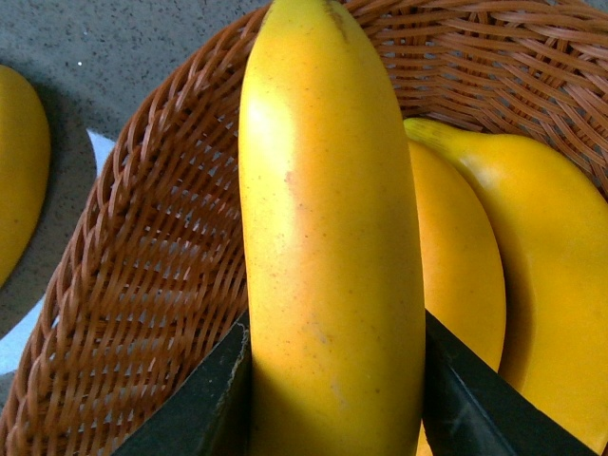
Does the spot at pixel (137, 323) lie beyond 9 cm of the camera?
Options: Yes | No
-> Yes
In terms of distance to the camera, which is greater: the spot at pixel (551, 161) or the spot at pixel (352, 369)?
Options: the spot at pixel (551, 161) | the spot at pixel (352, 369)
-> the spot at pixel (551, 161)
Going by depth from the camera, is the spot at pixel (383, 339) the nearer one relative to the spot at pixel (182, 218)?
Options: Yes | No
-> Yes
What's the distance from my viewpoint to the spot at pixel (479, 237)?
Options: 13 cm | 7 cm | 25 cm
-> 13 cm
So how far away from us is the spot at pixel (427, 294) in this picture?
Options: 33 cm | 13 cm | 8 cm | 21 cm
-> 13 cm
